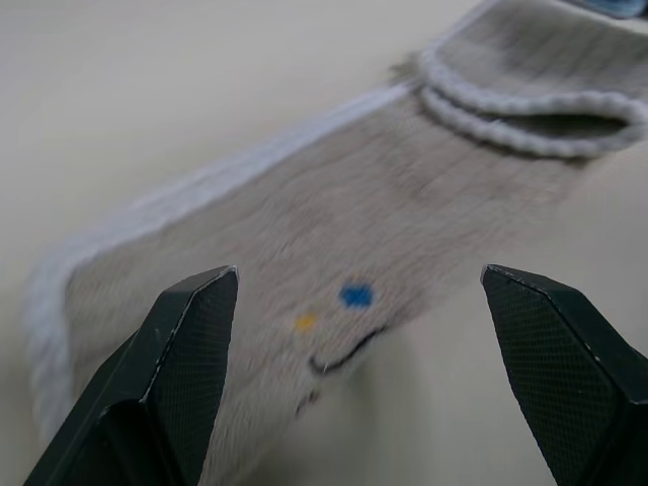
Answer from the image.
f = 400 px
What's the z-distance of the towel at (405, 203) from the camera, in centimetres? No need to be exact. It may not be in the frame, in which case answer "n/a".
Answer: approx. 17 centimetres
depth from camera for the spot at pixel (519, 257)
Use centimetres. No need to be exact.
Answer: approx. 15 centimetres
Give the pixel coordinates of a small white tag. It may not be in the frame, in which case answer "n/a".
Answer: n/a
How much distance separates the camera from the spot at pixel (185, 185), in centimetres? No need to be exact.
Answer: approx. 17 centimetres
